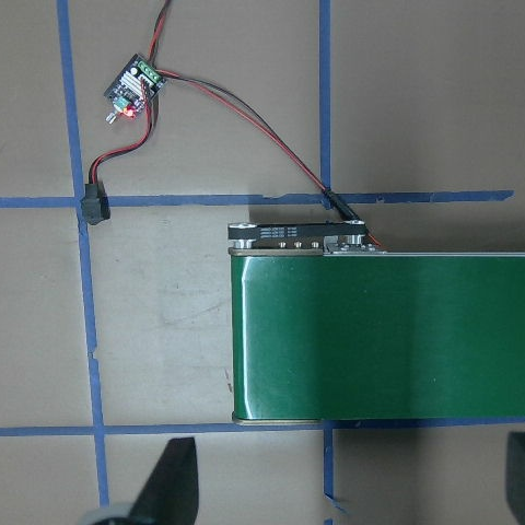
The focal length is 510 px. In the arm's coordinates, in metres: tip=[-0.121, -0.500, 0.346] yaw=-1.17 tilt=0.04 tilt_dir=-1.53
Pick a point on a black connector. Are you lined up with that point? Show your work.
Black connector: at (94, 202)
Going straight down, the gripper lands at: (312, 290)
Error right in the image ~ -0.200 m
Error up in the image ~ 0.078 m
Image right, in the arm's axes = (cos(yaw), sin(yaw)) = (cos(-1.17), sin(-1.17)) = (0.390, -0.921)
Image up, in the arm's axes = (-sin(yaw), cos(yaw)) = (0.921, 0.390)
Move = error right * image right + error up * image up = -0.200 * (0.390, -0.921) + 0.078 * (0.921, 0.390) = (-0.006, 0.215) m
Target = tip + move = (-0.121, -0.500) + (-0.006, 0.215) = (-0.127, -0.285) m
Length of the move = sqrt((-0.006)**2 + 0.215**2) = 0.215 m
Lined up (within 0.02 m)? 0.215 >= 0.02, so no
